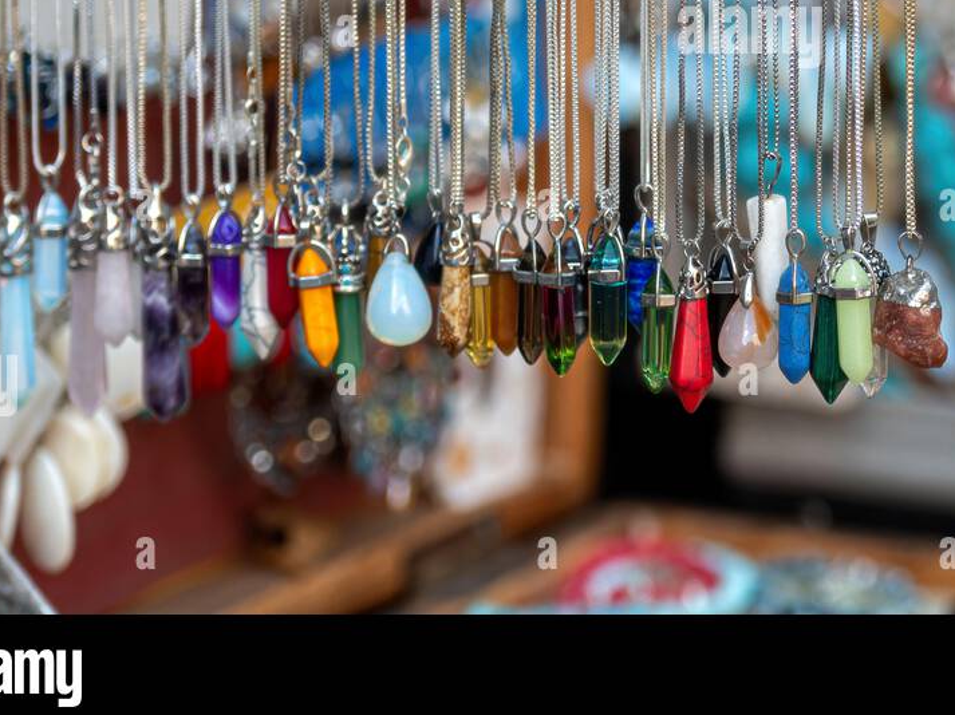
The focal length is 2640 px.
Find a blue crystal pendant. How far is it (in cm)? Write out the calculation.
Location: (18, 304)
Endpoints: (14, 210), (20, 398)
Size in the image = √((20 - 14)² + (398 - 210)²) = 188 px
Real size ≈ 4.4 cm
Distance from the camera = focal length × real size / size in the image = 2640 × 4.4 / 188 = 61.8 cm
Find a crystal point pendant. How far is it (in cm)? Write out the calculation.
Location: (162, 348)
Endpoints: (153, 268), (170, 418)
Size in the image = √((170 - 153)² + (418 - 268)²) = 151 px
Real size ≈ 3.5 cm
Distance from the camera = focal length × real size / size in the image = 2640 × 3.5 / 151 = 61.2 cm
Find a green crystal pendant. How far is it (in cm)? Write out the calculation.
Location: (827, 346)
Endpoints: (825, 280), (829, 403)
Size in the image = √((829 - 825)² + (403 - 280)²) = 123 px
Real size ≈ 2.7 cm
Distance from the camera = focal length × real size / size in the image = 2640 × 2.7 / 123 = 58.0 cm
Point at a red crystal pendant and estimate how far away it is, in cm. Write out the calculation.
Location: (691, 354)
Endpoints: (691, 413), (693, 296)
Size in the image = √((693 - 691)² + (413 - 296)²) = 117 px
Real size ≈ 2.6 cm
Distance from the camera = focal length × real size / size in the image = 2640 × 2.6 / 117 = 58.7 cm
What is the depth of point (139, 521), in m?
0.764
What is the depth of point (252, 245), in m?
0.612
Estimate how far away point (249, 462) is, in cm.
79.6
